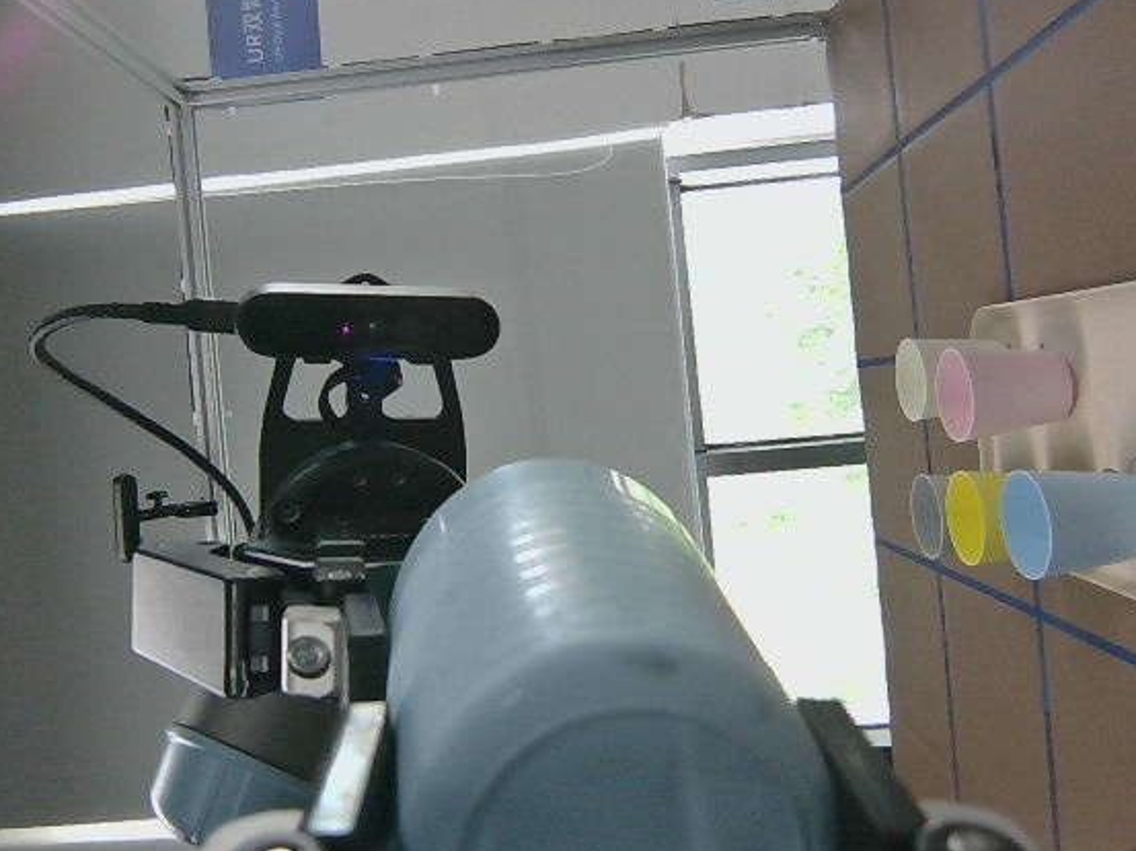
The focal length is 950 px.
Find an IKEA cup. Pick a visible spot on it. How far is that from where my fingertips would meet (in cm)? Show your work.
Where the fingertips would meet: pixel (594, 751), depth ≈ 16.0 cm
IKEA cup: pixel (1067, 523), depth ≈ 62.8 cm
Forward = object depth - fingertip depth = 62.8 - 16.0 = 46.8 cm
Right of the fingertips ≈ 34.5 cm
Down from the fingertips ≈ 2.5 cm
Straight-line distance = √(forward² + right² + down²) = √(46.8² + 34.5² + 2.5²) = 58.2 cm
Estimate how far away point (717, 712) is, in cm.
11.3
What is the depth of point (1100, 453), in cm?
71.7
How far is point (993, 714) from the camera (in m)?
0.98
